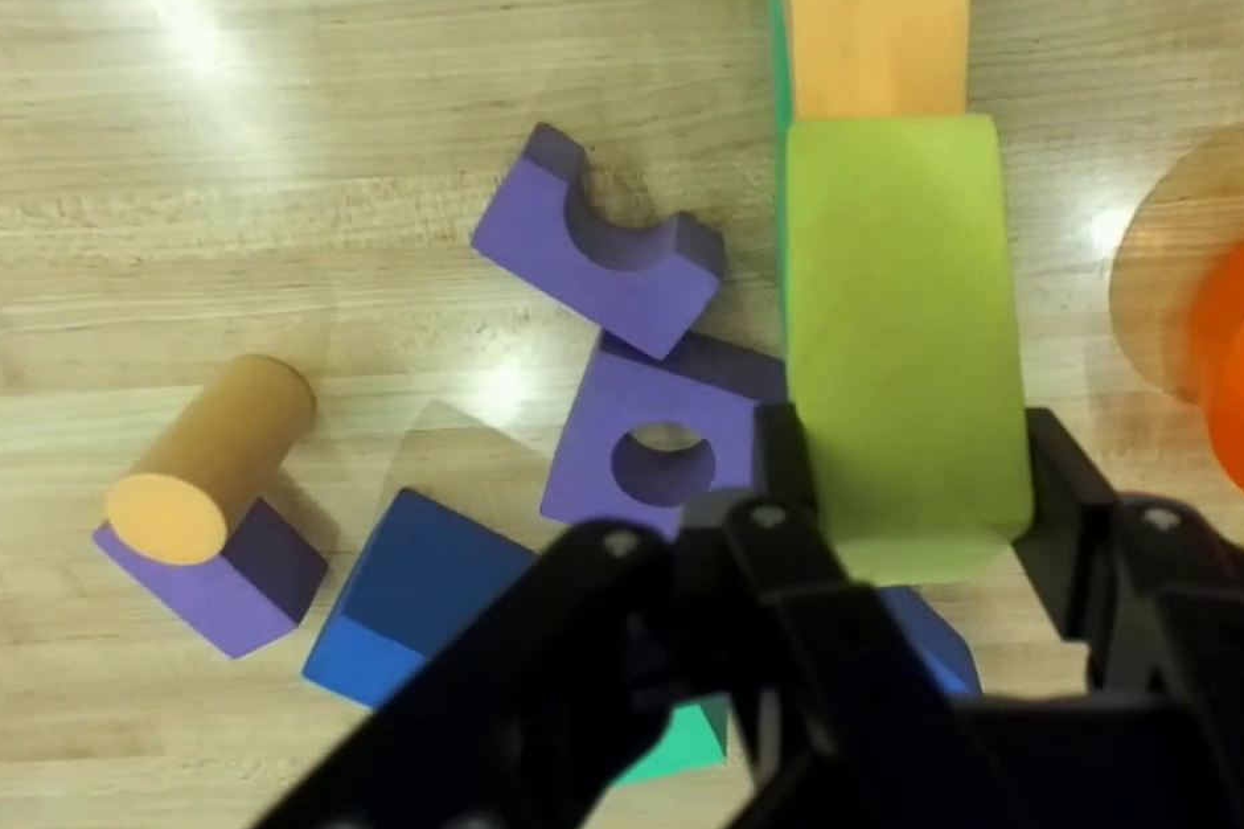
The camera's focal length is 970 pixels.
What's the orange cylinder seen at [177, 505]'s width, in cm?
Around 3.8 cm.

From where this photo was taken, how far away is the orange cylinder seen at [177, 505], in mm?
Around 313 mm.

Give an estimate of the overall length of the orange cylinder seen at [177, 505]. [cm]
Around 8.4 cm.

